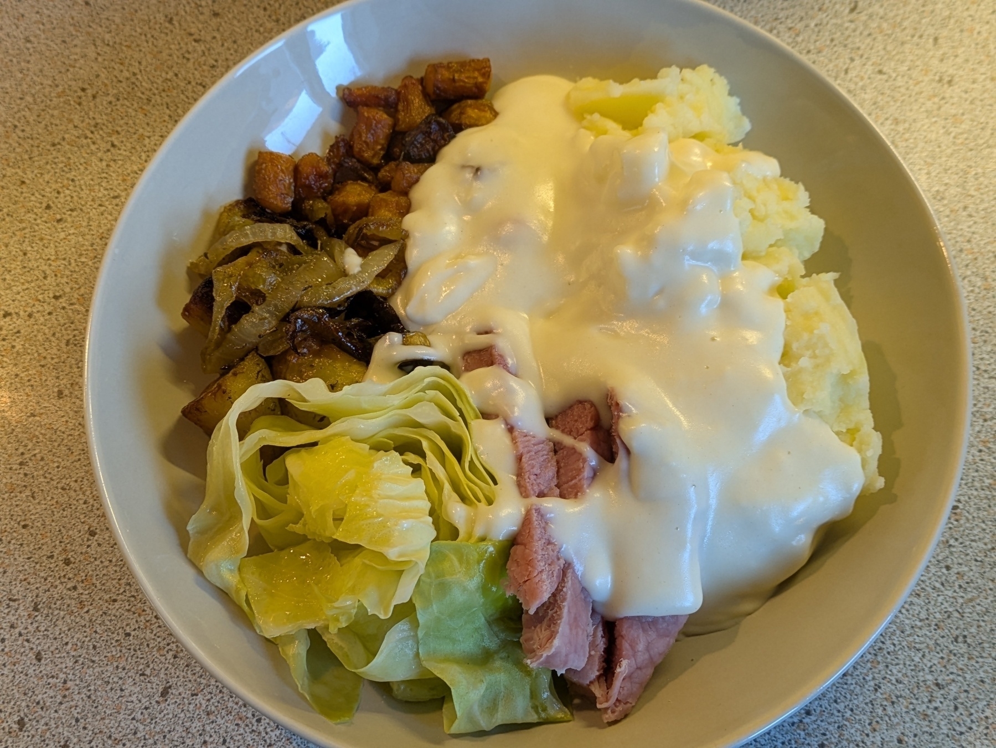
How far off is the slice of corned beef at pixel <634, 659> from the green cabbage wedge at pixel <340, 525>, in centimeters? 9.2 cm
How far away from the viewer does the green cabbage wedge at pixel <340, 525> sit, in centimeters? 23.2 cm
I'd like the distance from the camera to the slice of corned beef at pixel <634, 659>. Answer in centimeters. 23.7 cm
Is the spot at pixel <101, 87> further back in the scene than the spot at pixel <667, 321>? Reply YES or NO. YES
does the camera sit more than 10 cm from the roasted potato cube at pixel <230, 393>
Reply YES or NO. YES
